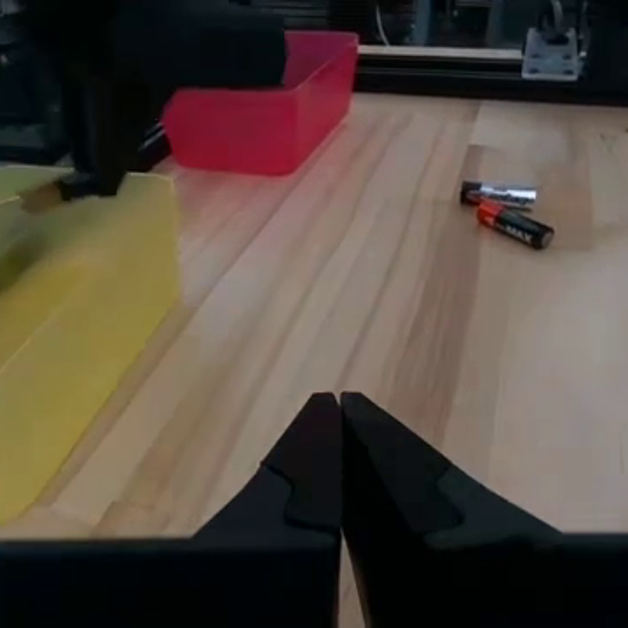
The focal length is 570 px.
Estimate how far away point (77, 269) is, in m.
0.351
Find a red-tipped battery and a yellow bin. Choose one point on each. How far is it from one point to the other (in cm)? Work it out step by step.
Red-tipped battery: at (511, 224), depth ≈ 35.2 cm
Yellow bin: at (53, 285), depth ≈ 34.6 cm
Difference in the image plane ≈ 28.6 cm
Depth difference = 35.2 - 34.6 = 0.6 cm
Straight-line distance = √(difference in the image plane² + depth difference²) = √(28.6² + 0.6²) = 28.6 cm
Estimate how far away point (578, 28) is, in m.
0.587
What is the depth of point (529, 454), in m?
0.230
